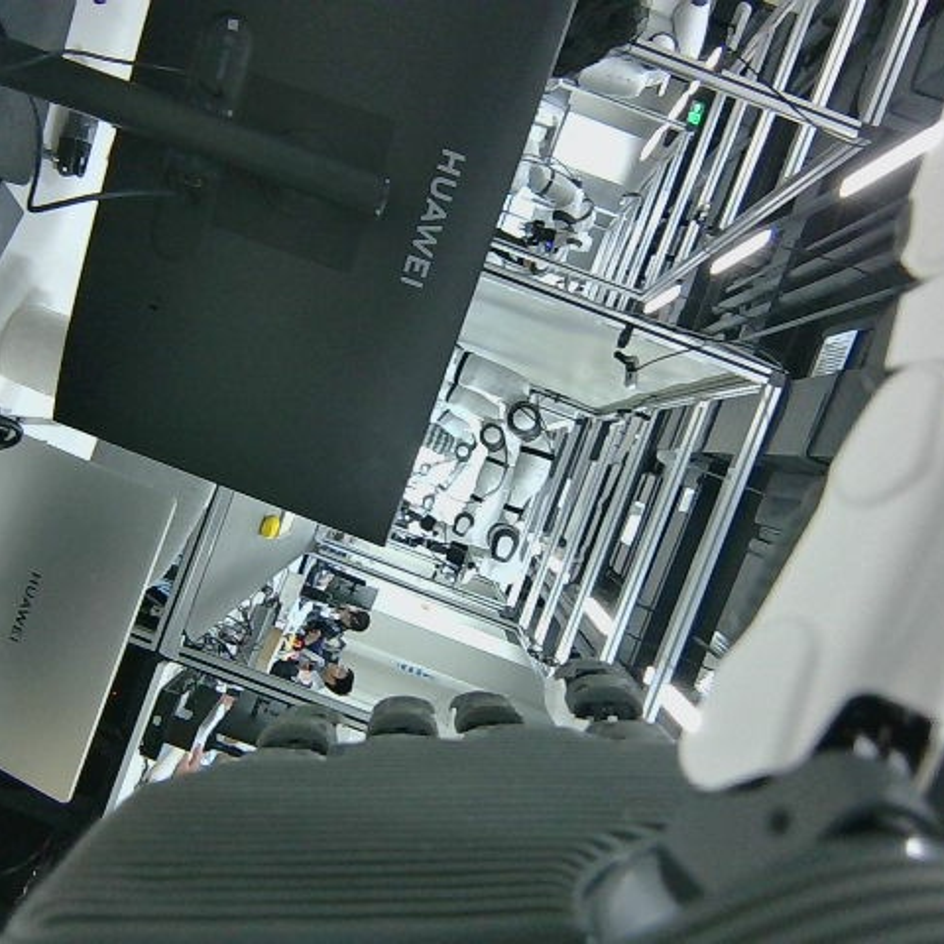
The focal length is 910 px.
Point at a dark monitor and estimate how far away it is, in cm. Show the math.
Location: (262, 333)
Endpoints: (115, 147), (477, 272)
Span in pixels = sqrt((477 - 115)^2 + (272 - 147)^2) = 383 px
Physical span: about 31.2 cm
Depth = focal length * physical span / span in pixels = 910 * 31.2 / 383 = 74.1 cm
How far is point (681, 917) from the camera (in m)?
0.073
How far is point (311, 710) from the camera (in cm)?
14.9
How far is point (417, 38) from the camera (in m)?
0.687
